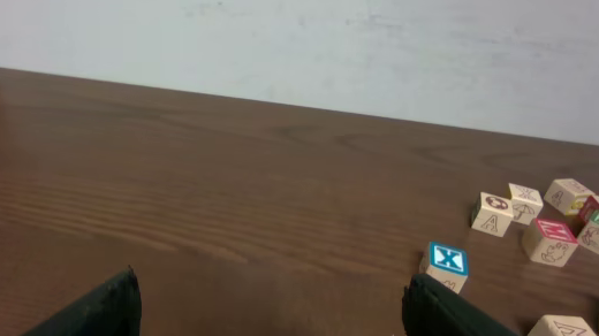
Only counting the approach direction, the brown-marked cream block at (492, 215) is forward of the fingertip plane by 23.7 cm.
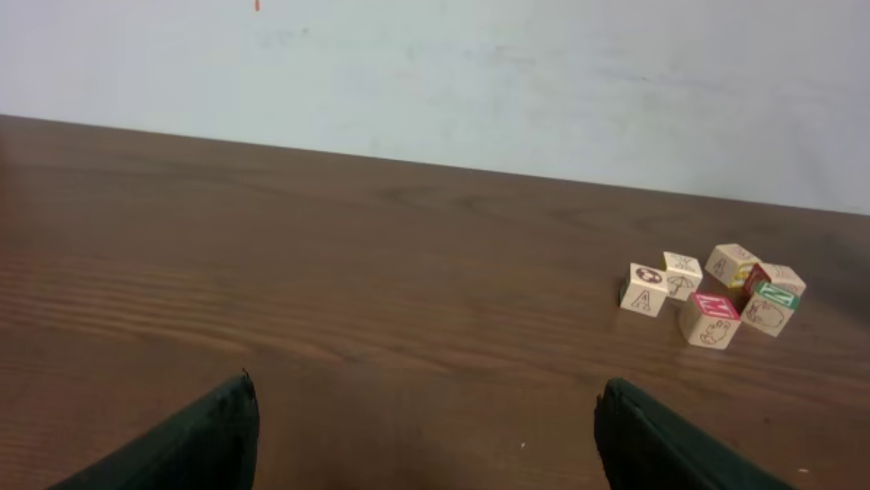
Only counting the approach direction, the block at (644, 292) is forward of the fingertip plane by 25.4 cm.
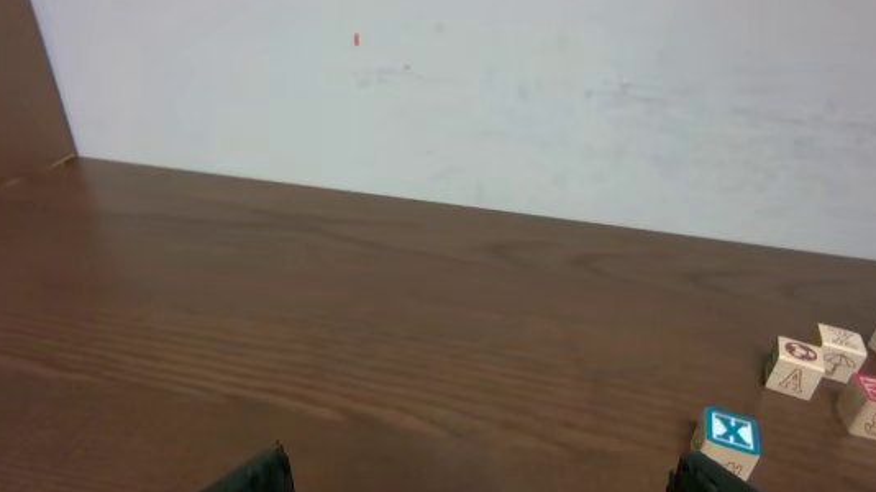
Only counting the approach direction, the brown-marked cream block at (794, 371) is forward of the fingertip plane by 23.7 cm.
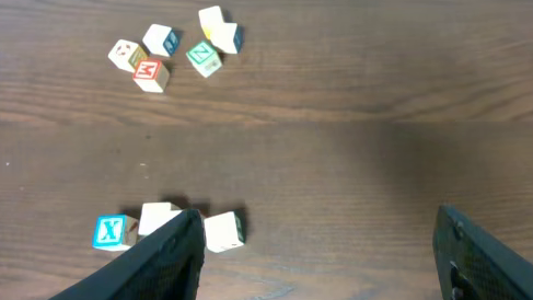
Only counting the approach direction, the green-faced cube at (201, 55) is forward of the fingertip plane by 37.2 cm.
